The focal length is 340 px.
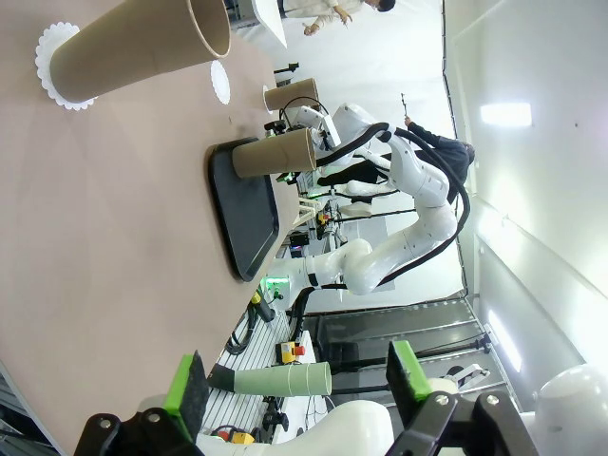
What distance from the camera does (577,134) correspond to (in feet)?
5.060

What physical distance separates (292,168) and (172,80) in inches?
10.75

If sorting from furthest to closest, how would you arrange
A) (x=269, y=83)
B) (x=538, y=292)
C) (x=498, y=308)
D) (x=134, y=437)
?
1. (x=498, y=308)
2. (x=538, y=292)
3. (x=269, y=83)
4. (x=134, y=437)

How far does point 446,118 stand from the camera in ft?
9.487

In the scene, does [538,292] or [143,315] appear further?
[538,292]

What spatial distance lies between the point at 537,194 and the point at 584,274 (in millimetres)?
729

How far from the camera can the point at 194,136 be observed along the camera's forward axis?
533mm

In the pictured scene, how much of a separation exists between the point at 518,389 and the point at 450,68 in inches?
121.71

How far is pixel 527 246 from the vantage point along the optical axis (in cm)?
236.1

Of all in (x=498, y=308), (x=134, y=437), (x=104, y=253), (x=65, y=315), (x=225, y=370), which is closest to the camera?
(x=134, y=437)

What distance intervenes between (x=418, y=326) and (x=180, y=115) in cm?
342.9

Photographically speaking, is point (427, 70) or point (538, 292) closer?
point (538, 292)

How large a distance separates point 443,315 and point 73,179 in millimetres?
3778

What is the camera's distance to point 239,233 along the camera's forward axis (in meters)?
0.695

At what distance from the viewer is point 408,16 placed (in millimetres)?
2492

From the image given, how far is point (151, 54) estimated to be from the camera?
0.215 metres

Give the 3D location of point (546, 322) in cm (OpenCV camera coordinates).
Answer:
(196.7, 68.8, 217.0)

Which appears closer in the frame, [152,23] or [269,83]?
[152,23]

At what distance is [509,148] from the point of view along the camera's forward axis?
2.396 metres

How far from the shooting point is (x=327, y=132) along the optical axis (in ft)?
2.560

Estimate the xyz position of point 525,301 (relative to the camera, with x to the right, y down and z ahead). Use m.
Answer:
(1.987, 0.577, 2.517)

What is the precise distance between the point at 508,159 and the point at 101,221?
2961 mm

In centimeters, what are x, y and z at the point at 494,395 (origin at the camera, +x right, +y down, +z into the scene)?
(5.8, 4.7, 8.3)
